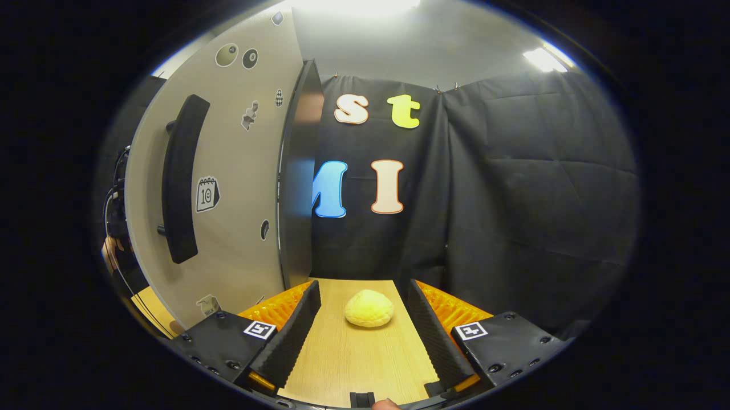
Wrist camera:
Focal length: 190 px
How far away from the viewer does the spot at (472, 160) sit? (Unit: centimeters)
74.5cm

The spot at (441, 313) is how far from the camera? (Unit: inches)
3.5in

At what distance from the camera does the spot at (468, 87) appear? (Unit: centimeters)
71.0cm

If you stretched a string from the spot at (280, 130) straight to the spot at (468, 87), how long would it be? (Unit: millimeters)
1070mm

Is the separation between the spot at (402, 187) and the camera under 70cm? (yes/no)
No

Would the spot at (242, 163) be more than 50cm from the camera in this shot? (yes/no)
No

